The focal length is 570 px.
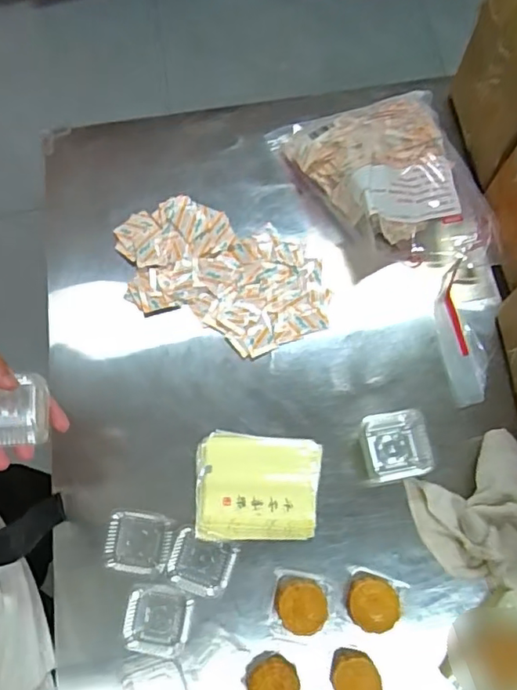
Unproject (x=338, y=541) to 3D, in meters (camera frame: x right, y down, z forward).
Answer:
(0.083, 0.203, 0.579)

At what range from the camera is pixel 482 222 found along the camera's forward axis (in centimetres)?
64.6

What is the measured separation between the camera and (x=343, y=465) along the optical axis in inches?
23.85

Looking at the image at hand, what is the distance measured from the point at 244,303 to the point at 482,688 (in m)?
0.466

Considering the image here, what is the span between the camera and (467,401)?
62.6 cm

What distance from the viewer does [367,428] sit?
0.592 m

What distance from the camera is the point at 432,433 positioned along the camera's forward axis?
2.061ft

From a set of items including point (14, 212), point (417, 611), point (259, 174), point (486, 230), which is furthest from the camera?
point (14, 212)

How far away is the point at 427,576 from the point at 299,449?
7.09 inches

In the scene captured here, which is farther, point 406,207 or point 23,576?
point 406,207

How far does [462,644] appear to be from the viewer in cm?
55.6

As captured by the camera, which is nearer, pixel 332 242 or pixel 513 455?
pixel 513 455

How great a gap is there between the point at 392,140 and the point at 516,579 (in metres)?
0.479

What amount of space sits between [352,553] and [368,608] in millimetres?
57

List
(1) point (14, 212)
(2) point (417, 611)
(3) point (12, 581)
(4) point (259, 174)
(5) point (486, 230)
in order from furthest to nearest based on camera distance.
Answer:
(1) point (14, 212) > (4) point (259, 174) > (5) point (486, 230) > (2) point (417, 611) > (3) point (12, 581)

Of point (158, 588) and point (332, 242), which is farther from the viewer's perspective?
point (332, 242)

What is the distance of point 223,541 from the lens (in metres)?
0.580

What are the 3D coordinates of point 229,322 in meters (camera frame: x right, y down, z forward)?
(-0.034, -0.025, 0.657)

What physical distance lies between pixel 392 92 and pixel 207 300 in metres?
0.363

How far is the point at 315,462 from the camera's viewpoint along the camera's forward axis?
0.597 meters

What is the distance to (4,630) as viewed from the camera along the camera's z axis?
1.513 ft

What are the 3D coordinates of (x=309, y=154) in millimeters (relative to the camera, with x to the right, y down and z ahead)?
(58, -223, 689)

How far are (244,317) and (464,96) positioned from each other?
372 millimetres
